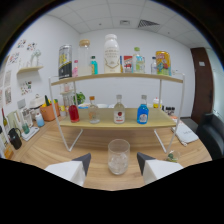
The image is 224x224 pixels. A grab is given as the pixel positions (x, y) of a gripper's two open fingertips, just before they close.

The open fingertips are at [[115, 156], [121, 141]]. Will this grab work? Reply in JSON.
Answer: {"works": false, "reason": "blocked"}

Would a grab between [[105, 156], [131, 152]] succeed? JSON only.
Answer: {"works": true}

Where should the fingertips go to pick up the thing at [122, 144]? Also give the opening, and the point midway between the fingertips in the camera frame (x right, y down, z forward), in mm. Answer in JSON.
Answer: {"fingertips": [[105, 152], [132, 152]], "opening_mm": 83, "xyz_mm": [21, 121, 245]}

